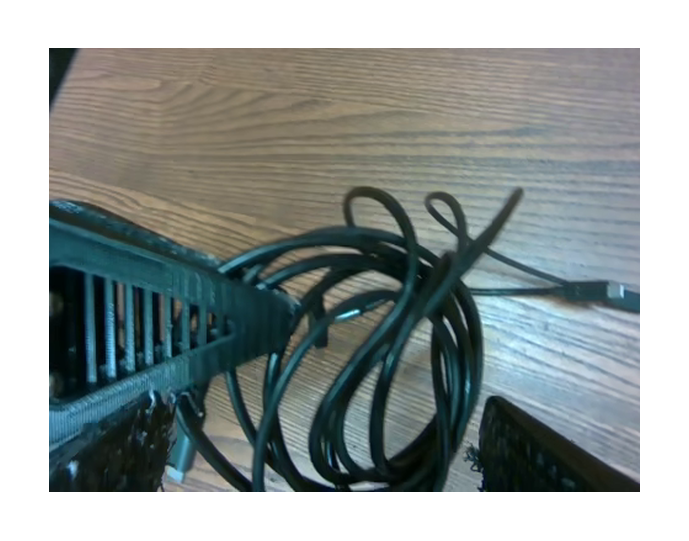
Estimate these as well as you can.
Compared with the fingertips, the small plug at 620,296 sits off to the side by 184 mm right.
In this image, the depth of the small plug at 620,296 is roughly 253 mm.
